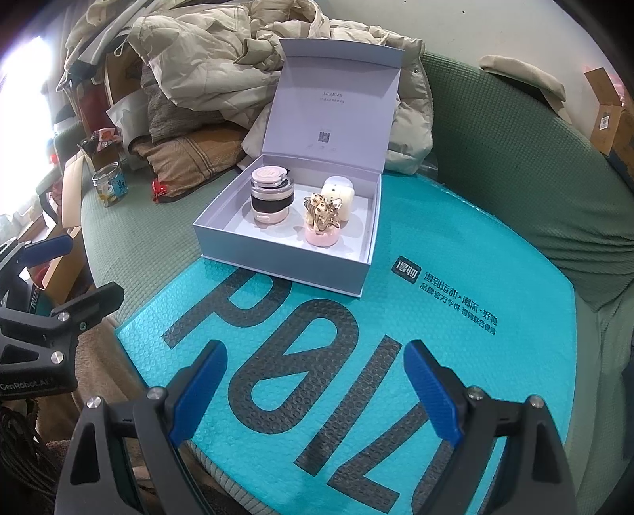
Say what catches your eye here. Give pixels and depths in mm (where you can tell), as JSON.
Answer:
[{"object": "open lilac gift box", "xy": [277, 269], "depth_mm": 293}, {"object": "black band", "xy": [271, 204]}, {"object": "teal bubble mailer", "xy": [357, 337], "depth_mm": 263}, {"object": "small white case", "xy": [339, 194], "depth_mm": 333}]

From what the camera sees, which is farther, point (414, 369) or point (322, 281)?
point (322, 281)

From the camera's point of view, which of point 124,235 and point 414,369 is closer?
point 414,369

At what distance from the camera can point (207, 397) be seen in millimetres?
84

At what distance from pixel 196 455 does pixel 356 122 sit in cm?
51.4

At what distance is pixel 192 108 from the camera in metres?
0.356

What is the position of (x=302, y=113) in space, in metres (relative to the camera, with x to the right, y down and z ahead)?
(-0.021, -0.286, 0.369)

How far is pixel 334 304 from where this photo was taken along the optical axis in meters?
0.287

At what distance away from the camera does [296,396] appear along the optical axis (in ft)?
0.717

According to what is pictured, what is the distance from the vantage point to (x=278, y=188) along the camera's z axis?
328 millimetres

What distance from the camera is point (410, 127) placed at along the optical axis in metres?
0.431

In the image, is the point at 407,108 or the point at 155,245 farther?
the point at 407,108

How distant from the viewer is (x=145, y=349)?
22.5 cm

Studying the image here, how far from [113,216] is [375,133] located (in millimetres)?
545

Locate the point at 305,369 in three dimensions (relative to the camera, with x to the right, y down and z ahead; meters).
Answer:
(-0.009, 0.098, 0.238)

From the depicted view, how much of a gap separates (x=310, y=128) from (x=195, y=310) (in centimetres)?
34.5

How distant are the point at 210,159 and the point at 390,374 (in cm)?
48.7

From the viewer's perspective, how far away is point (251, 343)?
249 millimetres
